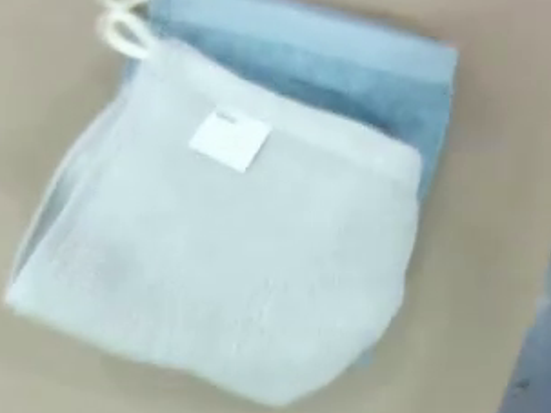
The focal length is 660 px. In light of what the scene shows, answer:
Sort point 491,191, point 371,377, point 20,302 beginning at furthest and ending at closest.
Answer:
point 371,377 → point 491,191 → point 20,302

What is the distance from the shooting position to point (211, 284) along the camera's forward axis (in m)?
0.31

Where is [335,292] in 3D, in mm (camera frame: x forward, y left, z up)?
(304, -28, -40)

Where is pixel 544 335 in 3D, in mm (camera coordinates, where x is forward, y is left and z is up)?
(1277, -562, -260)

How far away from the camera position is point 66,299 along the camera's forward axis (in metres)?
0.29

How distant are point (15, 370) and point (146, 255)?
0.569ft

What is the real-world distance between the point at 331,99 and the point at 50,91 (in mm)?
165

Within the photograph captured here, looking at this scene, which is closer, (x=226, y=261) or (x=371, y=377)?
(x=226, y=261)

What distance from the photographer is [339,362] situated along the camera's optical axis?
317mm

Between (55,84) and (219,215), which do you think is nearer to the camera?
(219,215)

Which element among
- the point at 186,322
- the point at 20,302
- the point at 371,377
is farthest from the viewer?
the point at 371,377

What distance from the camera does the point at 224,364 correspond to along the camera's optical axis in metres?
0.31

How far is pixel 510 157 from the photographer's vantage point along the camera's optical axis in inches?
13.97

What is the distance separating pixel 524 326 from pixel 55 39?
325 mm

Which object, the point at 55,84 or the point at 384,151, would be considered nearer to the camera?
the point at 384,151

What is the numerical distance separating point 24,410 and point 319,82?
0.29 metres

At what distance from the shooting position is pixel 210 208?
1.015ft

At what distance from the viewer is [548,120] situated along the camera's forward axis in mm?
349

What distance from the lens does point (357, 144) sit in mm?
306

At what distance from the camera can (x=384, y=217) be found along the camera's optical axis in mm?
304

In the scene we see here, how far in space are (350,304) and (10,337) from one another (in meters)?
0.23

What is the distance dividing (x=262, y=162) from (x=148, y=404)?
0.19 metres

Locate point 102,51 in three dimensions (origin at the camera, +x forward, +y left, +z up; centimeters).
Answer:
(36.4, 9.8, 9.0)
